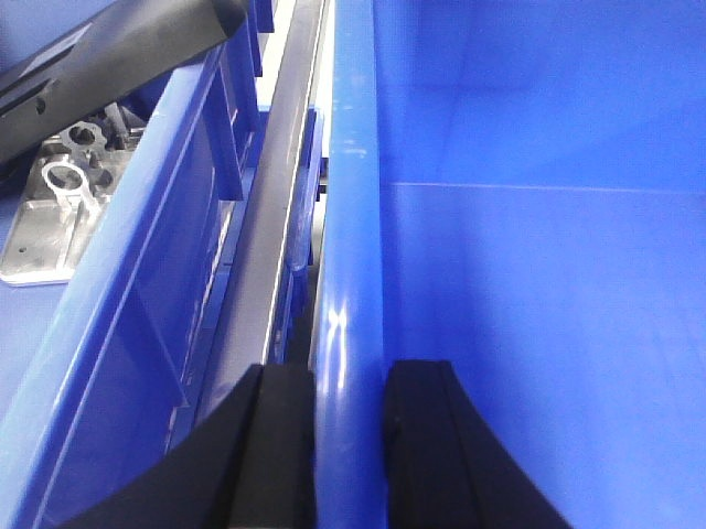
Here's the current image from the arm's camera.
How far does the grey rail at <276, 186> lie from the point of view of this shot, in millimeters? 427 millimeters
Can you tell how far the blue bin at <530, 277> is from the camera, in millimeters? 330 millimeters
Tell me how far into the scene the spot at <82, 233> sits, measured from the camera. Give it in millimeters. 422 millimeters
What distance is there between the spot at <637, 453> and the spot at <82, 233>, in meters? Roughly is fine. 0.39 meters
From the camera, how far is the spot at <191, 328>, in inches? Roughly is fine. 13 inches
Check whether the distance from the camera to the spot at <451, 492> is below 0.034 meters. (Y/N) N
